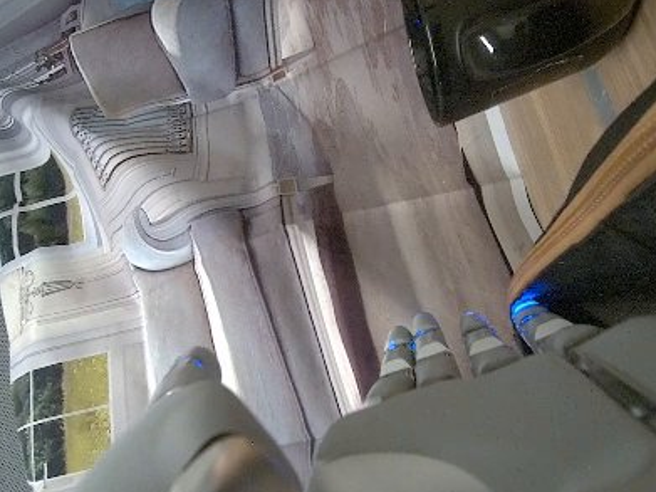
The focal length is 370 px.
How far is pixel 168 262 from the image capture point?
53.8cm

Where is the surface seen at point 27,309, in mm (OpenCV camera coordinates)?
(-498, 100, 623)

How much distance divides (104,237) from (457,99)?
0.625 meters

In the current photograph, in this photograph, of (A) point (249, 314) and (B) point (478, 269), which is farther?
(A) point (249, 314)

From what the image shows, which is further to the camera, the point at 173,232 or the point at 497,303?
the point at 173,232

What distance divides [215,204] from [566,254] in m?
0.425

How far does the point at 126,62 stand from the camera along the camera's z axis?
0.640 m

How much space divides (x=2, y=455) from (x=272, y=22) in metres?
1.414

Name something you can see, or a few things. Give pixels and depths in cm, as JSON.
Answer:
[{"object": "black cup", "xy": [512, 34], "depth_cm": 18.3}]

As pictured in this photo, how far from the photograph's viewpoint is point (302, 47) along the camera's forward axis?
22.03 inches

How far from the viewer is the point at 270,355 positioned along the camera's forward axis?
1.451 ft

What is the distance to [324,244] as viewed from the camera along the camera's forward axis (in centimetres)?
43.0

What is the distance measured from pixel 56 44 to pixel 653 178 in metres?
0.874

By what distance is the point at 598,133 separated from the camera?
0.905ft

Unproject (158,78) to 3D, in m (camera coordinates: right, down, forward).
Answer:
(-0.268, -0.240, 0.625)

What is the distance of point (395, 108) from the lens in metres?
0.517

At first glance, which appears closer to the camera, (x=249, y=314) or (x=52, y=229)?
(x=249, y=314)

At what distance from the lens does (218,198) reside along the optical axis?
1.615ft
